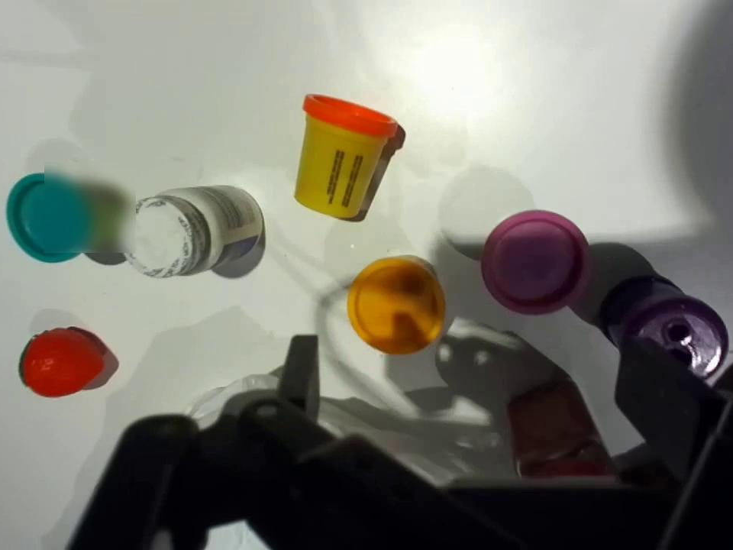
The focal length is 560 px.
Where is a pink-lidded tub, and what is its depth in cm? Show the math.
Position in the image: (535, 262)
Opposite edges: (480, 262), (589, 262)
Apparent size = 589 − 480 = 109 px
Real size ≈ 5.2 cm
Depth = focal length × real size / apparent size = 560 × 5.2 / 109 = 26.7 cm
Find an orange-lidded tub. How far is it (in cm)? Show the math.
Position in the image: (396, 305)
Opposite edges: (346, 305), (445, 305)
Apparent size = 445 − 346 = 99 px
Real size ≈ 5.1 cm
Depth = focal length × real size / apparent size = 560 × 5.1 / 99 = 28.8 cm
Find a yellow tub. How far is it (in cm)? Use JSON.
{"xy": [341, 164], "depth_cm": 29.2}
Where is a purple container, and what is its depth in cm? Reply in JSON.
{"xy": [682, 328], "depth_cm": 25.2}
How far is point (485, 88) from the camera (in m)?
0.31
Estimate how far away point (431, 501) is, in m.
0.08
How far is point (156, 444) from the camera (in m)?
0.10
